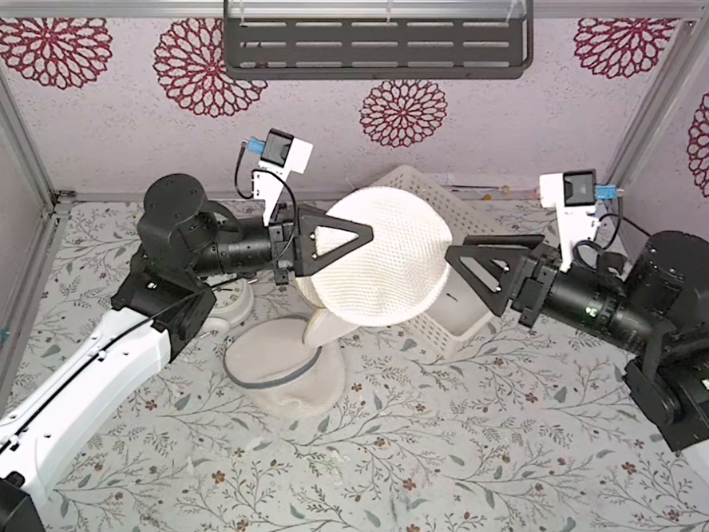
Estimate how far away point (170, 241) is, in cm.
52.8
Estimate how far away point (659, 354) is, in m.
0.480
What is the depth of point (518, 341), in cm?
101.9
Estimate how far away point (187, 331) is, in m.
0.572
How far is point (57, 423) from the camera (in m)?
0.458
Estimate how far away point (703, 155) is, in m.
1.007
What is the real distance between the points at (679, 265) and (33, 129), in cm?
108.4
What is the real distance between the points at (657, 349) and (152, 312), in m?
0.439
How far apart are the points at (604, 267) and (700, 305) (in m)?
0.088
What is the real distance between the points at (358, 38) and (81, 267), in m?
0.650
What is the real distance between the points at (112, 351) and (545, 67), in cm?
92.7
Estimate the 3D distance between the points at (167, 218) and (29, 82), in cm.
70.9
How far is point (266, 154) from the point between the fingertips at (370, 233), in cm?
13.5
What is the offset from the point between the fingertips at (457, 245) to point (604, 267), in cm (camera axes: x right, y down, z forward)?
10.9, 2.1, -8.7
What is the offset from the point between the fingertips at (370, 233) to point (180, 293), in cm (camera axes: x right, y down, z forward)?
-18.8, 5.9, -4.1
